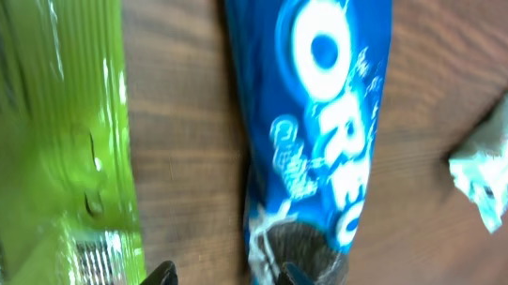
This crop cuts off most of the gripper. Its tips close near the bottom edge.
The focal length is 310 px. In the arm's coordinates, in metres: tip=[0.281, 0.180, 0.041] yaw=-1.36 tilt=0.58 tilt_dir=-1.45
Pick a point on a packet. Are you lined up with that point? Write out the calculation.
Packet: pixel (311, 43)
Where the gripper would land: (165, 204)
Offset right in the picture ≈ 0.049 m
Offset up in the picture ≈ 0.065 m
Picture right, in the arm's axes = (cos(yaw), sin(yaw)) = (cos(-1.36), sin(-1.36)) = (0.209, -0.978)
Picture up, in the arm's axes = (-sin(yaw), cos(yaw)) = (0.978, 0.209)
Move = offset right · picture right + offset up · picture up = 0.049 · (0.209, -0.978) + 0.065 · (0.978, 0.209) = (0.074, -0.034) m
Goal = tip + move = (0.281, 0.180) + (0.074, -0.034) = (0.355, 0.146) m
Distance to move = √(0.074² + (-0.034)²) = 0.081 m
Lined up (within 0.02 m)? 0.081 ≥ 0.02, so no
